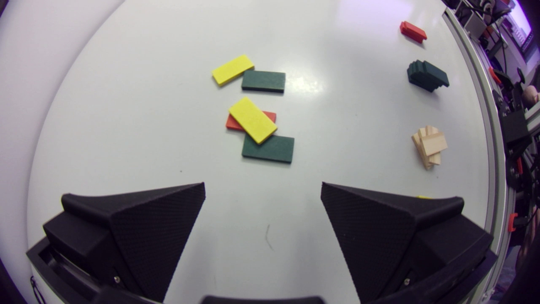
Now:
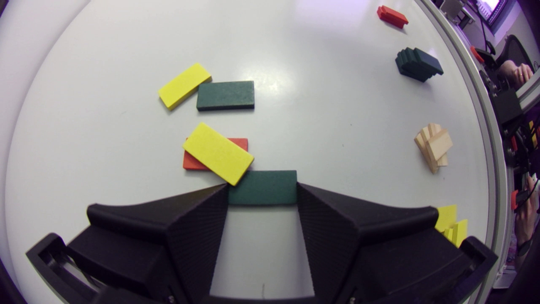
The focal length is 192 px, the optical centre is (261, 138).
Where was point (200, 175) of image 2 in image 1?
[236, 134]
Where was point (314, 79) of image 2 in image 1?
[333, 77]
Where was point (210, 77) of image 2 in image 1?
[253, 66]
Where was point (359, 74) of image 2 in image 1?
[371, 78]
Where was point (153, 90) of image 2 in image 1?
[207, 70]
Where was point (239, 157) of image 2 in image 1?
[267, 124]
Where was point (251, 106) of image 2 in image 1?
[281, 91]
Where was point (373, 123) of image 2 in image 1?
[375, 118]
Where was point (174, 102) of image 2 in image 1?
[225, 81]
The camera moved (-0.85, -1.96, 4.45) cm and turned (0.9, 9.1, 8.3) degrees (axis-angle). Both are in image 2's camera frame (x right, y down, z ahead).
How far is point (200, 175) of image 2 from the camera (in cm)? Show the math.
Match in image 1: (236, 134)
Lens distortion: small
Without the rotation = (236, 134) rotated by (-0.9, -9.1, -8.3) degrees = (204, 143)
Shift in y = 143 - 175 = -32 px
Pixels from centre = 143 - 138 = 5 px
Depth = (focal length * move down - pixels from centre * move ahead) / shift = (192 * (-1.96) - 5 * 4.45) / (-32) = (-376.32 - 22.25) / (-32) = -398.57 / (-32) = 12.5 cm
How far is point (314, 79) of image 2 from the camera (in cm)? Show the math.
Match in image 1: (333, 77)
Lens distortion: too large to triangulate
Depth by eye ≈ 14.6 cm
